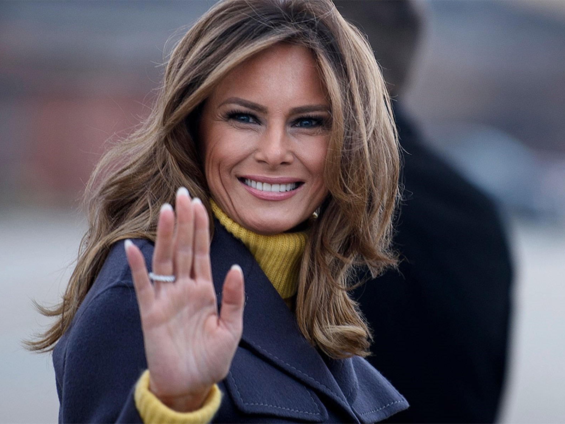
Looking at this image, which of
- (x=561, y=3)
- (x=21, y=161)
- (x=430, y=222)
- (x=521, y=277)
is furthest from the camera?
(x=561, y=3)

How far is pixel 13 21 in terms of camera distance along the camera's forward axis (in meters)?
37.2

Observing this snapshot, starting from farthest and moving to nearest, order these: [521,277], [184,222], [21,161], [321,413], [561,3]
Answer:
[561,3] → [21,161] → [521,277] → [321,413] → [184,222]

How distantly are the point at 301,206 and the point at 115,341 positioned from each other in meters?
0.97

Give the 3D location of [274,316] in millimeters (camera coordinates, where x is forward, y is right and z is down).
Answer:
(4371, -20, 257)

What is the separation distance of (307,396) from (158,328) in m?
0.93

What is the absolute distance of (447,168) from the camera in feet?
22.3

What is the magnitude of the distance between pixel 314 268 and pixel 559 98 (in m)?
50.6

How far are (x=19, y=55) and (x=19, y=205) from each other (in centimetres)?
320

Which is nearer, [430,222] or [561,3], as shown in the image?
[430,222]

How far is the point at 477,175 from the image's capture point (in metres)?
36.3

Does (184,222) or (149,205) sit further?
(149,205)

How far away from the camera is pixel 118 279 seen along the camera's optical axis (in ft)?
12.6

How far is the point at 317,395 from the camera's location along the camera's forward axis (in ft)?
13.9

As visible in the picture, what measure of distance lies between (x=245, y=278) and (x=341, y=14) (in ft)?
7.50

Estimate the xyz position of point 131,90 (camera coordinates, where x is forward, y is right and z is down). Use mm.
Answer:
(38485, -3275, -2618)

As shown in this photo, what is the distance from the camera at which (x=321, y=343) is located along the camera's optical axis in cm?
447

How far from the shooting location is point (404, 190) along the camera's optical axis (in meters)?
6.41

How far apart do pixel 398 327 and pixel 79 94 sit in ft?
107

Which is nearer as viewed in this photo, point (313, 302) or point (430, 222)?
point (313, 302)

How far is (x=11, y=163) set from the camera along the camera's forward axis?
38.8m

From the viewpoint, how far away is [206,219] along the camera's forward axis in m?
3.34

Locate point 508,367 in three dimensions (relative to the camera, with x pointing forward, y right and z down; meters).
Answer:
(6.63, 0.84, 0.58)
